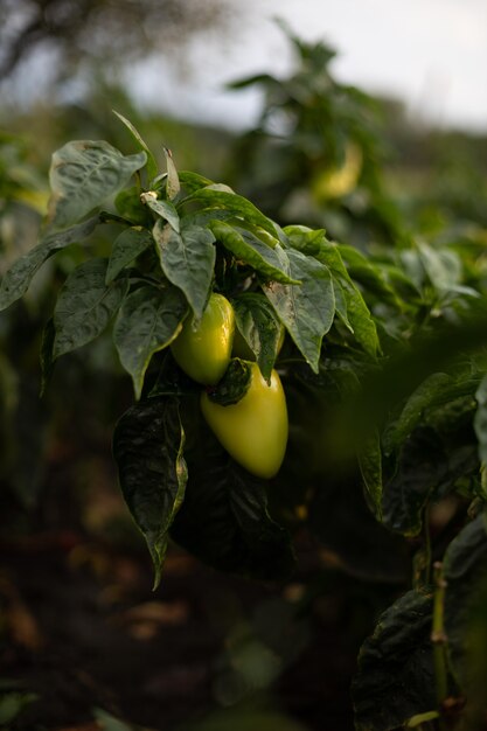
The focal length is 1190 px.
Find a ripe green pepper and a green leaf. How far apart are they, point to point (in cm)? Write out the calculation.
Ripe green pepper: pixel (252, 424), depth ≈ 87.0 cm
Green leaf: pixel (151, 470), depth ≈ 87.4 cm
Difference across the image ≈ 8.2 cm
Depth difference = 87.4 - 87.0 = 0.4 cm
Total distance = sqrt(difference across the image^2 + depth difference^2) = sqrt(8.2^2 + 0.4^2) = 8.2 cm
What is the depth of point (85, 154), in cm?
83.9
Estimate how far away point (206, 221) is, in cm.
85.4
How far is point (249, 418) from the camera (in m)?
0.87
